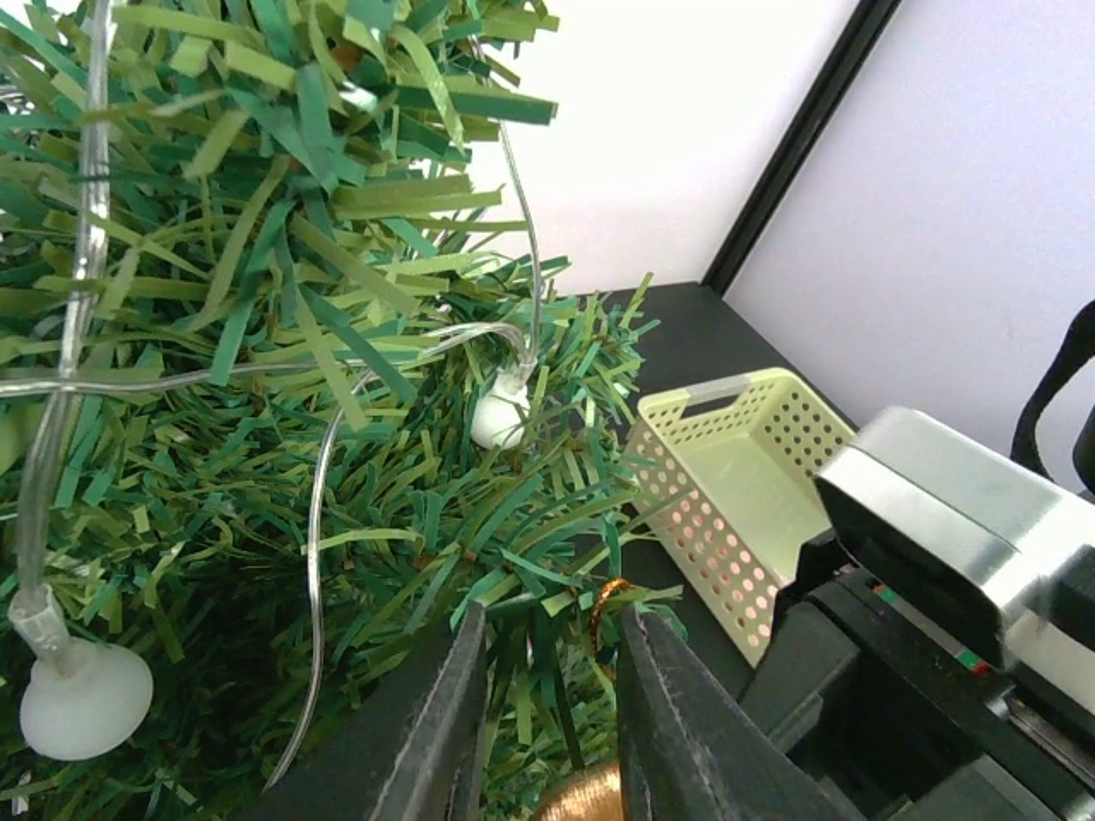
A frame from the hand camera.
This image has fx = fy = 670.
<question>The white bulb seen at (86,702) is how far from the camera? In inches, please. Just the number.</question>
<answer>3.5</answer>
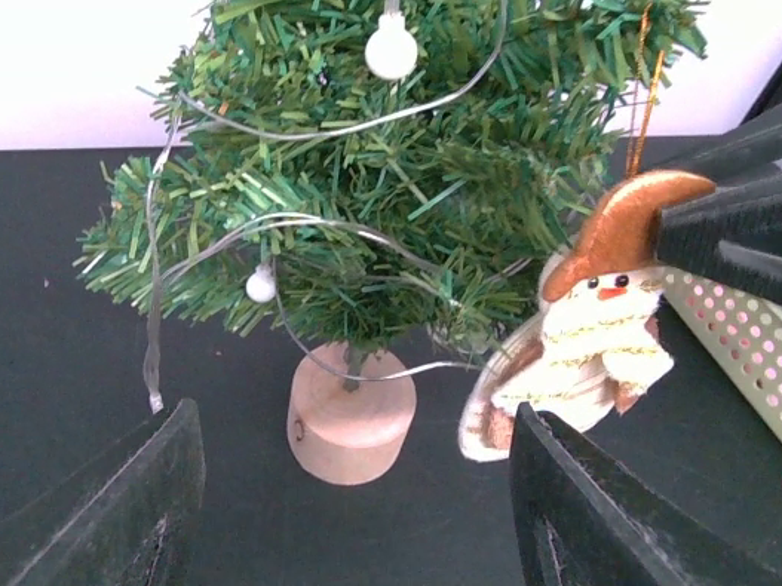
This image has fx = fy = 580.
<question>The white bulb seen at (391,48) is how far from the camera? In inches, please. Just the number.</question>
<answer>6.6</answer>
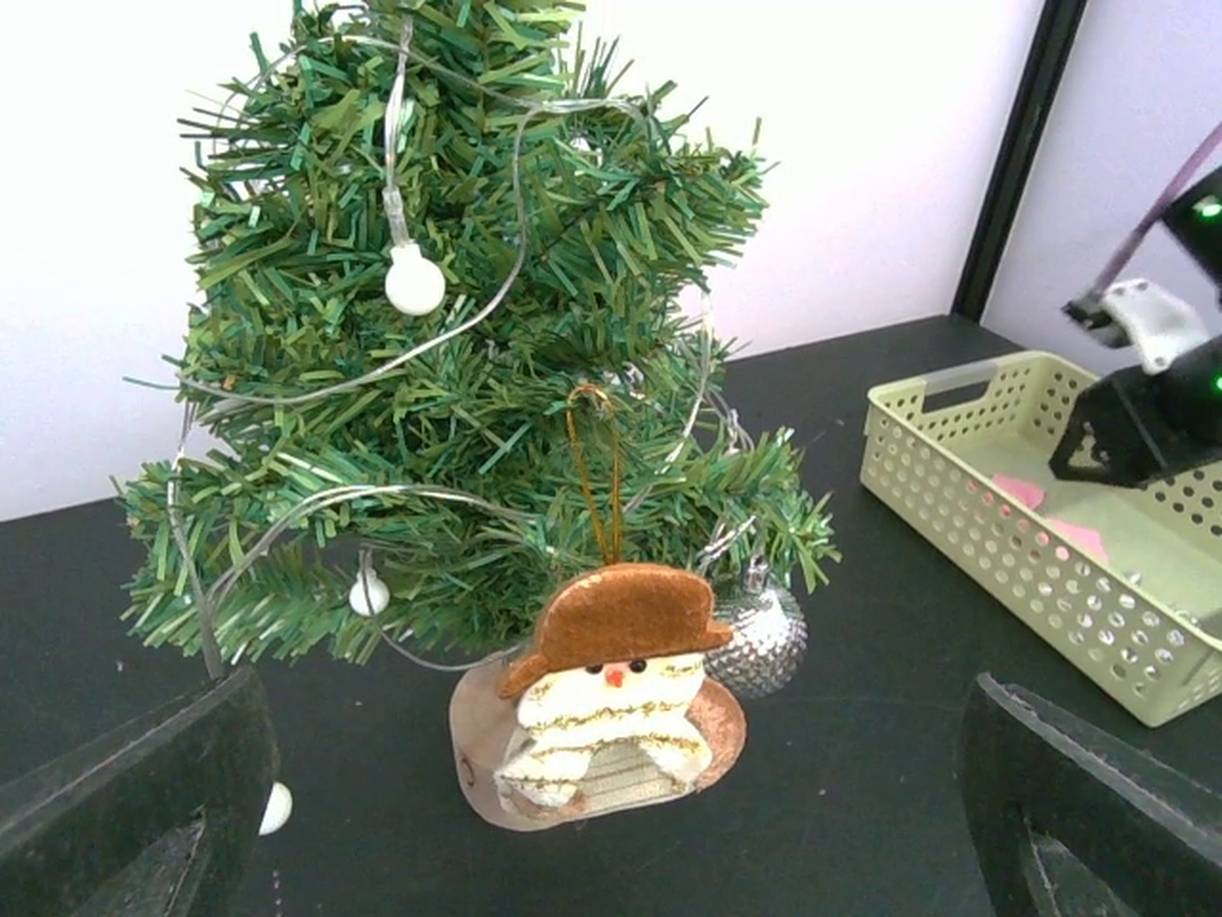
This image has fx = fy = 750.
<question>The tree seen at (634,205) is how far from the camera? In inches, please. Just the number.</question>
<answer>7.4</answer>
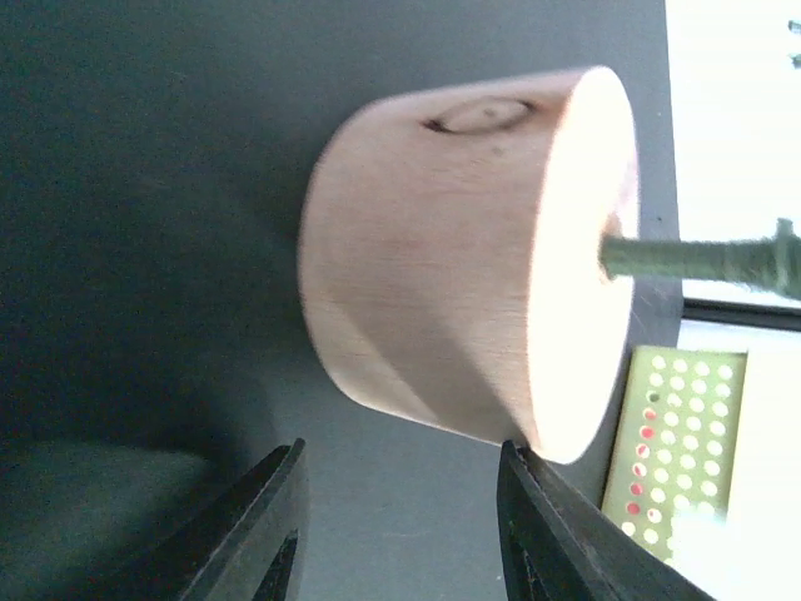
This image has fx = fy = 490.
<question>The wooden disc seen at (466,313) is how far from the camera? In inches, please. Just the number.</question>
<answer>3.2</answer>
